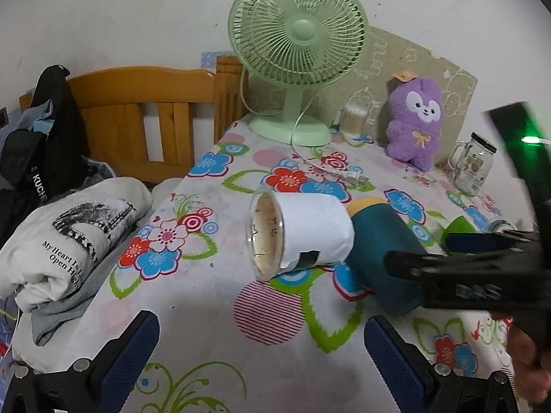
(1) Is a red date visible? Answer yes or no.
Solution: No
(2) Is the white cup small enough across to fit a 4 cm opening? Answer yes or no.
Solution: No
